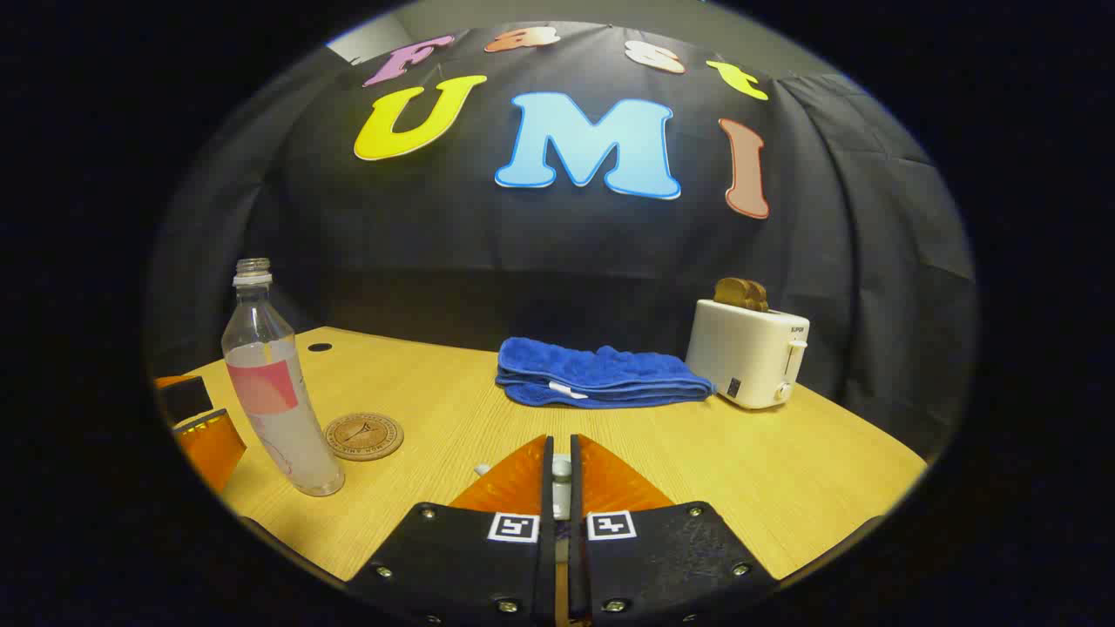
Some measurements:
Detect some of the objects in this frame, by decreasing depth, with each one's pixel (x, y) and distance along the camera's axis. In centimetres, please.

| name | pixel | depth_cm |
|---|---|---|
| blue letter M | [636, 128] | 47.8 |
| blue towel | [531, 372] | 40.6 |
| white toaster | [753, 359] | 33.5 |
| round wooden coaster | [358, 436] | 20.2 |

